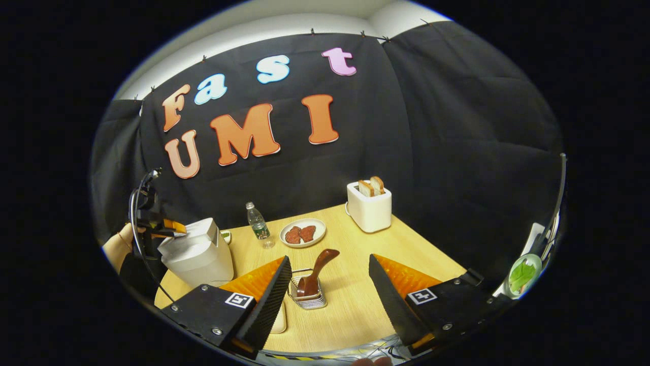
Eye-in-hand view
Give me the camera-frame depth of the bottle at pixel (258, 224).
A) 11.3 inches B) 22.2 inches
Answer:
B) 22.2 inches
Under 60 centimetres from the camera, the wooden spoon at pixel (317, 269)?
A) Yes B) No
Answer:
A) Yes
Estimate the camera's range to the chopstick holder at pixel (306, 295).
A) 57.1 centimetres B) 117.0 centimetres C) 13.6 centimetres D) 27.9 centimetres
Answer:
D) 27.9 centimetres
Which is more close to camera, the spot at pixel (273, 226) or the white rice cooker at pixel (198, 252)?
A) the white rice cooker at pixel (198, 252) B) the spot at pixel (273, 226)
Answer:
A) the white rice cooker at pixel (198, 252)
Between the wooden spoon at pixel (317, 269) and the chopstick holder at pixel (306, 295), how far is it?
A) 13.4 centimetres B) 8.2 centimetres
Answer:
B) 8.2 centimetres
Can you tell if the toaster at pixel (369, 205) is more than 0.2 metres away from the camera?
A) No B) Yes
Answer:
B) Yes
